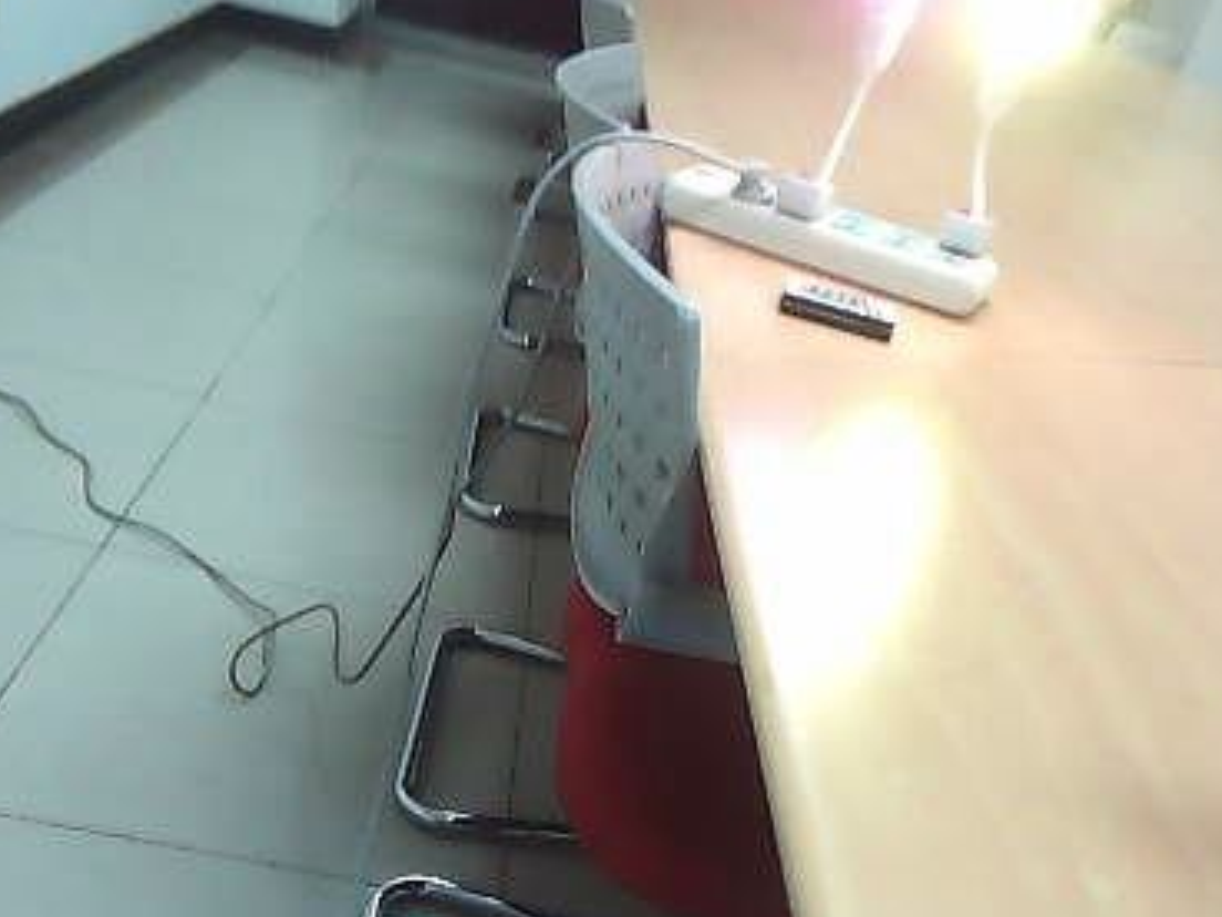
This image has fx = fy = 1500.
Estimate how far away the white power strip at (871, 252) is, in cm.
122.7
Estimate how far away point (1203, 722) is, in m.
0.639
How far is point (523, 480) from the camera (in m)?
2.623
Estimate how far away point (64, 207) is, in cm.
345.3
